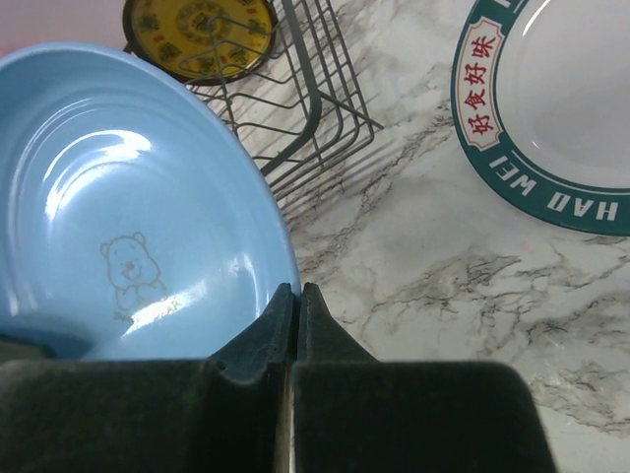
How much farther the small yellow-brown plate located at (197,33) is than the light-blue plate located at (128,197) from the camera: 9 inches.
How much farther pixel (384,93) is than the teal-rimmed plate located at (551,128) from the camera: 4 inches.
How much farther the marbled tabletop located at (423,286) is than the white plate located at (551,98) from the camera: 3 inches.
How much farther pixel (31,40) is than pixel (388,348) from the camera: 11 inches.
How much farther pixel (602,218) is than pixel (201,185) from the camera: 2 inches.
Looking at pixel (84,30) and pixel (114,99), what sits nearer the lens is pixel (114,99).
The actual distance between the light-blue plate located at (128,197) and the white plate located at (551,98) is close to 10 inches.
